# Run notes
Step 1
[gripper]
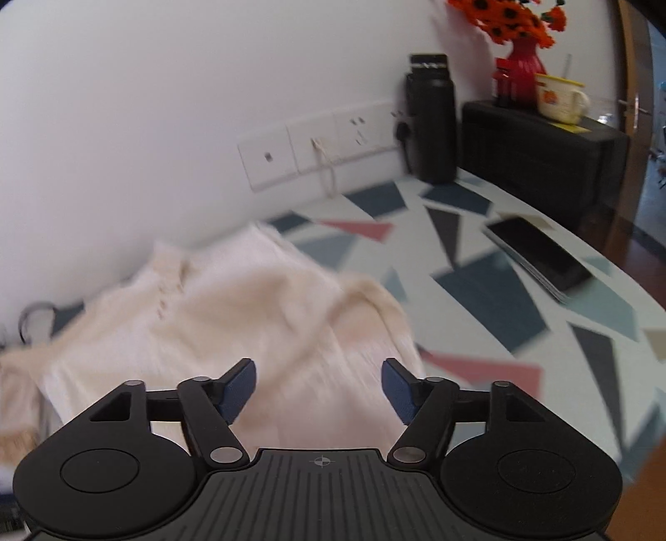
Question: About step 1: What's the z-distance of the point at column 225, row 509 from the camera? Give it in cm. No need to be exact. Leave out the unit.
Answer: 4

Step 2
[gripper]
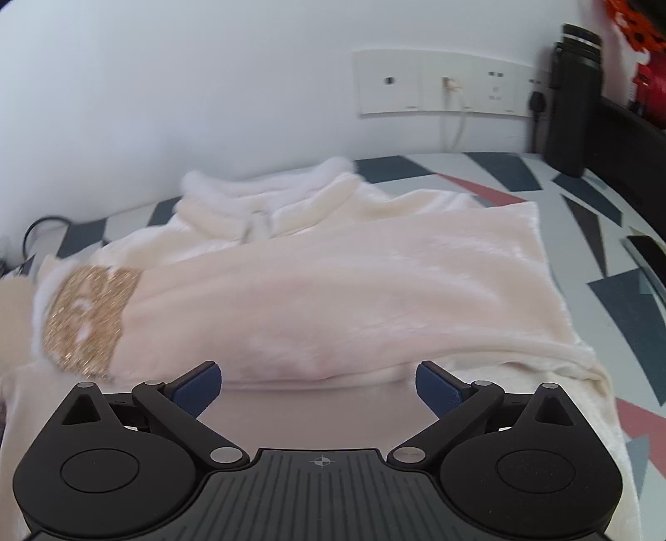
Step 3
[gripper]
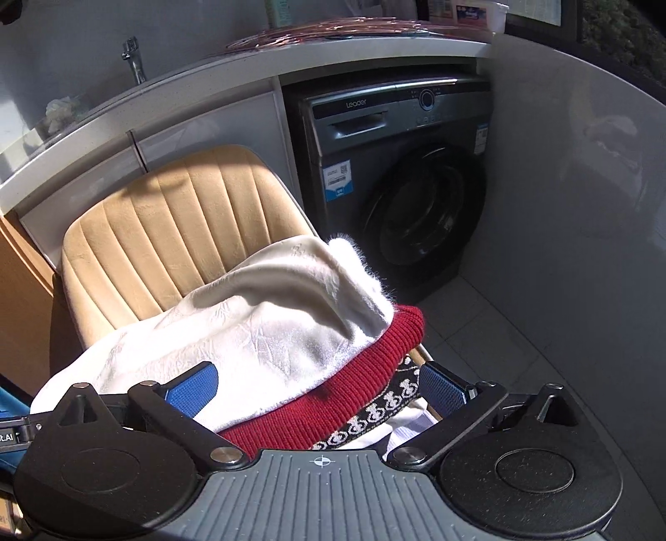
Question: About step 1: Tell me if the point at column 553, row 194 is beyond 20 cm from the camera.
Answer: yes

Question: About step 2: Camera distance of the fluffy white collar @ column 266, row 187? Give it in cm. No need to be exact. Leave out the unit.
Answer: 33

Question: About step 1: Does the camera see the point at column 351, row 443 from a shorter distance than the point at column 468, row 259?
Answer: yes

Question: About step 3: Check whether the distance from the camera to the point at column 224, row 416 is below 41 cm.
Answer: yes

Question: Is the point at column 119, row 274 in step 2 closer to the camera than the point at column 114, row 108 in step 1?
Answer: yes

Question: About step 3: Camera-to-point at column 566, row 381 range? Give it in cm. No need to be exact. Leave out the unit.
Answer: 84

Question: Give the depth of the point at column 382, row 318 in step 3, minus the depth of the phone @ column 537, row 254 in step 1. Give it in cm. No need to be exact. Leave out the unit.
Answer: -7

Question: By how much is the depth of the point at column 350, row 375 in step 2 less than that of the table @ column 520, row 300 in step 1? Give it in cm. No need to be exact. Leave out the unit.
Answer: 11

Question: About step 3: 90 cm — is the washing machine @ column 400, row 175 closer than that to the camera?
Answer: yes

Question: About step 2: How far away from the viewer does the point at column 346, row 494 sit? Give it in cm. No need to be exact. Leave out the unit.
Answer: 5

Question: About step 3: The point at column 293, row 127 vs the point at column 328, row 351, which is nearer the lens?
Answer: point at column 328, row 351

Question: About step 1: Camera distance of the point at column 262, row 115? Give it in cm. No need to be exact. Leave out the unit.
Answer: 45

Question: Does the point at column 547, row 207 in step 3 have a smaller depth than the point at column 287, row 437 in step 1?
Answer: no

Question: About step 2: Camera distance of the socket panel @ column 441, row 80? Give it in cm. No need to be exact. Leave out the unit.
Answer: 33

